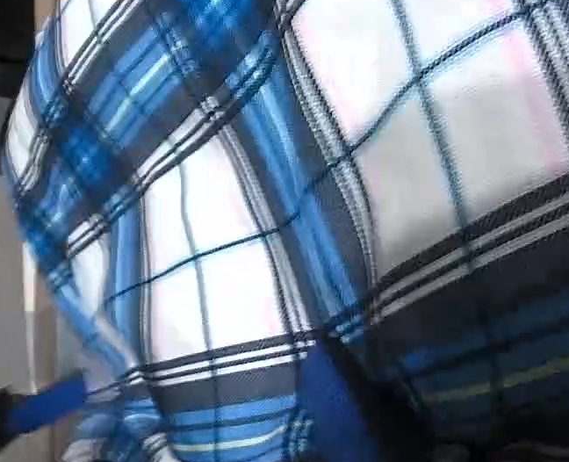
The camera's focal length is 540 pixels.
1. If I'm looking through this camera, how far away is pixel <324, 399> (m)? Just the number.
0.104
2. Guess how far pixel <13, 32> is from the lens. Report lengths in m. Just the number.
2.048
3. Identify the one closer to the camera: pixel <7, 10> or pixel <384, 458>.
pixel <384, 458>
